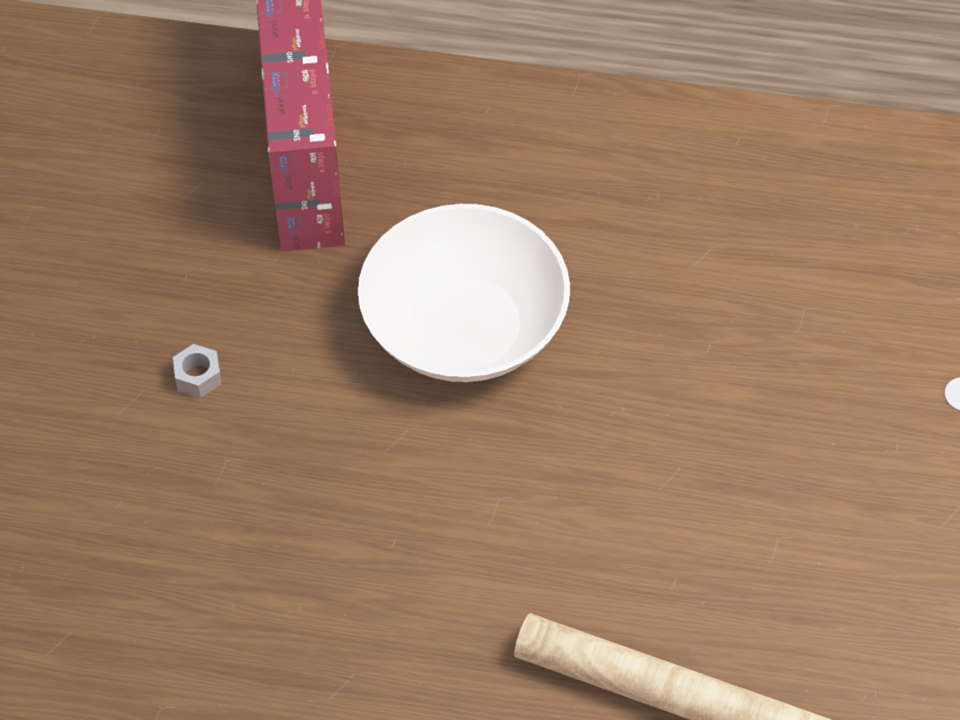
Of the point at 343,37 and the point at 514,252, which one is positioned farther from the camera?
the point at 343,37

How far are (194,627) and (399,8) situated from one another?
1228 mm

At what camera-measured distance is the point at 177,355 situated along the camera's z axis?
4.734ft

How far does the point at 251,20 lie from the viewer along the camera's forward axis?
2470mm

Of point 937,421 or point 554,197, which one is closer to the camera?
point 937,421

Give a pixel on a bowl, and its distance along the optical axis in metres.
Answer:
(464, 292), 1.478 metres

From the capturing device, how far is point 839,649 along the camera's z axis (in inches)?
53.02

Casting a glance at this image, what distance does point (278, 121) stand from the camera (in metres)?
1.431

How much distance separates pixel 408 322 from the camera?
1465mm

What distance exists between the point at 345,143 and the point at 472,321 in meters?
0.161

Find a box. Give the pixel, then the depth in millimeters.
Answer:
(300, 124), 1429 millimeters

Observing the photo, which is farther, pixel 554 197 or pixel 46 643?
pixel 554 197

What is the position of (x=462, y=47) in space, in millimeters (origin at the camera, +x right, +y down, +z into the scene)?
(-17, -311, 2447)

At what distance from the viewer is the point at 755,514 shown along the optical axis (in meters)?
1.395

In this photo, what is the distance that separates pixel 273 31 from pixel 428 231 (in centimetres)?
15.1

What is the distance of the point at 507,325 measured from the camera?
1.464 metres

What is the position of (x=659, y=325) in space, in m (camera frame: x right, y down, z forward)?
(0.107, -0.021, 1.468)

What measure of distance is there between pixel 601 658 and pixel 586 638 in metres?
0.015

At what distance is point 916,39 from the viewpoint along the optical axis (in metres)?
2.447
